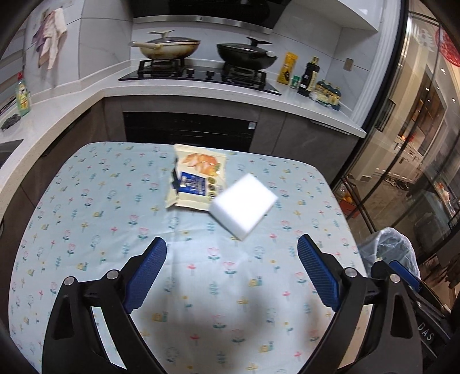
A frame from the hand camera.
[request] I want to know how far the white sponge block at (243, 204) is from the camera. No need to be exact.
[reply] About 26cm.
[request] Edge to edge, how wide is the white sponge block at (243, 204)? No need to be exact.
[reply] It's about 7cm across.
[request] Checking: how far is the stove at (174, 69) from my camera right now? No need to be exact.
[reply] Somewhere near 71cm.
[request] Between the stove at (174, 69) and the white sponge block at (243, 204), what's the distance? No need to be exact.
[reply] 81cm or so.
